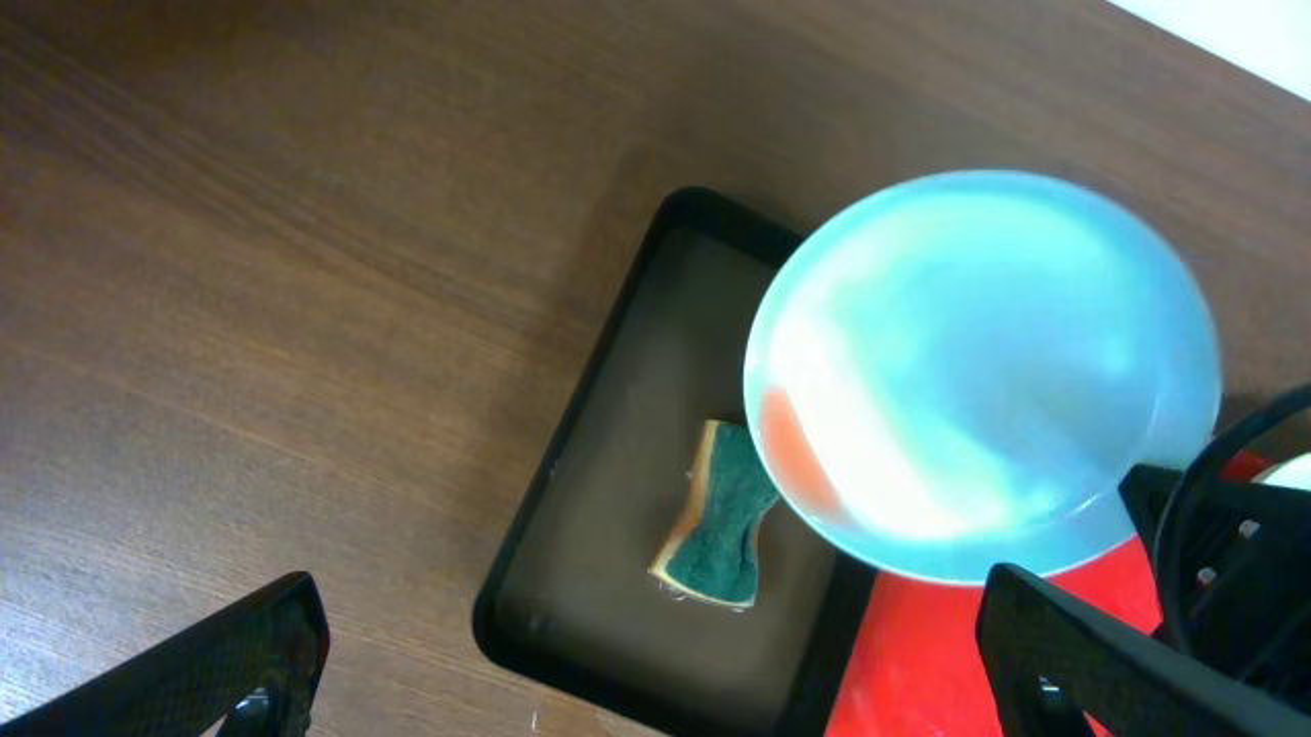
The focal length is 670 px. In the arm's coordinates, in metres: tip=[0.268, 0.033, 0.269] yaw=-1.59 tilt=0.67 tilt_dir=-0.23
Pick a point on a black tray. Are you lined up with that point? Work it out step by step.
Black tray: pixel (603, 656)
Where the gripper would land, going straight down: (567, 530)
Error right in the picture ≈ 0.021 m
Error up in the picture ≈ -0.066 m
Picture right, in the arm's axes = (cos(yaw), sin(yaw)) = (cos(-1.59), sin(-1.59)) = (-0.019, -1.000)
Picture up, in the arm's axes = (-sin(yaw), cos(yaw)) = (1.000, -0.019)
Move = error right × picture right + error up × picture up = 0.021 × (-0.019, -1.000) + (-0.066) × (1.000, -0.019) = (-0.066, -0.020) m
Goal = tip + move = (0.268, 0.033) + (-0.066, -0.020) = (0.202, 0.013) m
Distance to move = √((-0.066)² + (-0.020)²) = 0.069 m
Lined up (within 0.02 m)? 0.069 ≥ 0.02, so no
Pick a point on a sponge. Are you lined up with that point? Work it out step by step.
Sponge: pixel (707, 566)
Where the gripper would land, going straight down: (567, 530)
Error right in the picture ≈ 0.072 m
Error up in the picture ≈ -0.017 m
Picture right, in the arm's axes = (cos(yaw), sin(yaw)) = (cos(-1.59), sin(-1.59)) = (-0.019, -1.000)
Picture up, in the arm's axes = (-sin(yaw), cos(yaw)) = (1.000, -0.019)
Move = error right × picture right + error up × picture up = 0.072 × (-0.019, -1.000) + (-0.017) × (1.000, -0.019) = (-0.018, -0.072) m
Goal = tip + move = (0.268, 0.033) + (-0.018, -0.072) = (0.250, -0.039) m
Distance to move = √((-0.018)² + (-0.072)²) = 0.074 m
Lined up (within 0.02 m)? 0.074 ≥ 0.02, so no
